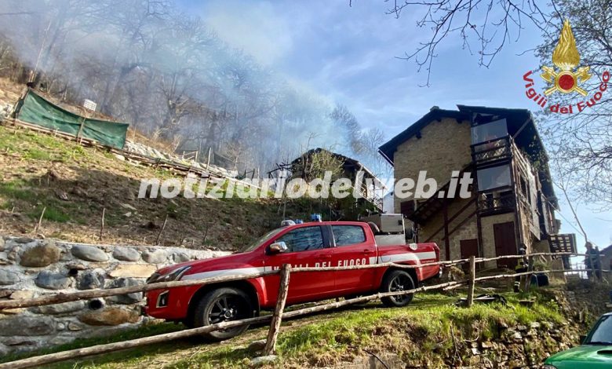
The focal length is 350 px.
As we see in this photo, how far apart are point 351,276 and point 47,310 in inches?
197

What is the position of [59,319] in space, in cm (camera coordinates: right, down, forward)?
(-404, 220, 576)

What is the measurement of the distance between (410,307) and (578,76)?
9199 millimetres

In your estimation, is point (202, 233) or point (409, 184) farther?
point (409, 184)

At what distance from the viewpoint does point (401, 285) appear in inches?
264

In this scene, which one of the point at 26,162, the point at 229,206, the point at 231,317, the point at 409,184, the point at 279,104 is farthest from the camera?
the point at 279,104

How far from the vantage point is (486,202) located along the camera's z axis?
58.6 ft

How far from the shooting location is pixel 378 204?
90.3 feet

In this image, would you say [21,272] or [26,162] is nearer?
[21,272]

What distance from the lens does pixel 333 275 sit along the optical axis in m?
5.84

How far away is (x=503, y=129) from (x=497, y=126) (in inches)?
15.1

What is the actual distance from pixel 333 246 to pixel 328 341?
6.84 ft

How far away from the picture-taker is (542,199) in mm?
23219

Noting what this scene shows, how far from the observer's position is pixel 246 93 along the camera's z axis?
176 ft

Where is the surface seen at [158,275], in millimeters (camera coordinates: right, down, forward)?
(-2214, 1376, 5293)

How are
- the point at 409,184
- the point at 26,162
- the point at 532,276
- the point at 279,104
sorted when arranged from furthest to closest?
1. the point at 279,104
2. the point at 409,184
3. the point at 26,162
4. the point at 532,276

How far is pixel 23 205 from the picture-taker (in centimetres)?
884

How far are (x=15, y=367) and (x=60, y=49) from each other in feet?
123

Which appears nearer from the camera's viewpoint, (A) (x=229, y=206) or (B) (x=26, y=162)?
(B) (x=26, y=162)

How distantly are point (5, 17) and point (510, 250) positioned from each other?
1602 inches

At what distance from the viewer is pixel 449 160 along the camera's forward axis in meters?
19.8

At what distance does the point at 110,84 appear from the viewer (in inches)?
1443

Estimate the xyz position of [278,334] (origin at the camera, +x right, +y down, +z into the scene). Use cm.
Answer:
(-35, 193, 451)
